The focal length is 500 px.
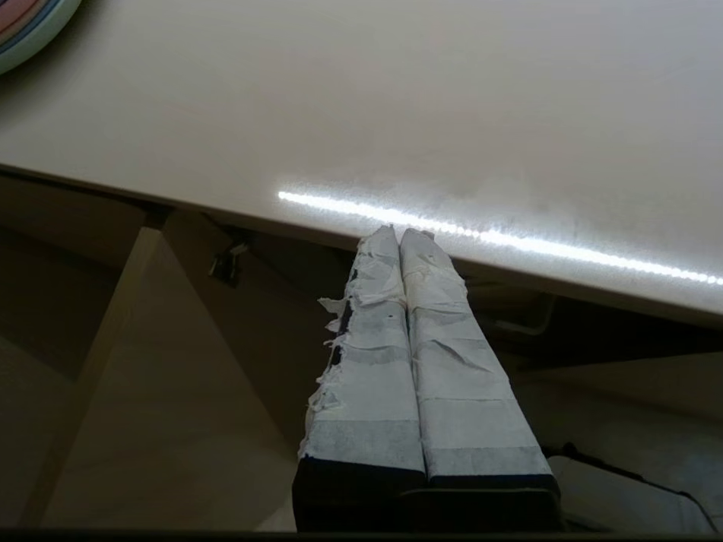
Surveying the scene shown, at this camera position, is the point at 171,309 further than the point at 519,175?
Yes

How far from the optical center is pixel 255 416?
62.5 cm

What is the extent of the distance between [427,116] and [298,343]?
1.583 feet

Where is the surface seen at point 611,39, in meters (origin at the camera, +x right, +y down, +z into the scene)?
(0.140, -0.129, 0.280)

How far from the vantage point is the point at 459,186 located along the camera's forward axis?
273 mm

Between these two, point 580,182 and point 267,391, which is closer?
point 580,182

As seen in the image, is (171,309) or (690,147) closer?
(690,147)

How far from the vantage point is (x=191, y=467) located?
1.589 ft

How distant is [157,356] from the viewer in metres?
0.363

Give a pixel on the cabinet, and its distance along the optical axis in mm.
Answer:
(173,391), 404 mm

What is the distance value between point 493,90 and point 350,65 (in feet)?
0.274

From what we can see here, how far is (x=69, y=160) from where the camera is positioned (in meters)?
0.301

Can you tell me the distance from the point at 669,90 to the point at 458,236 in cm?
14.0

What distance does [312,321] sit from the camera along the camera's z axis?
0.748 meters

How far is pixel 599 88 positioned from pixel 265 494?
72.7 cm

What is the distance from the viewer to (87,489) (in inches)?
12.99

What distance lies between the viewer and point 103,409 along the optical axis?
31.8 centimetres

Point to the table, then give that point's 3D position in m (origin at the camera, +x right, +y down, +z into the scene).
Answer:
[402,110], at (0.024, -0.091, 0.285)

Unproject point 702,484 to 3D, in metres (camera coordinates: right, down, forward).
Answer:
(0.693, 0.434, 1.009)
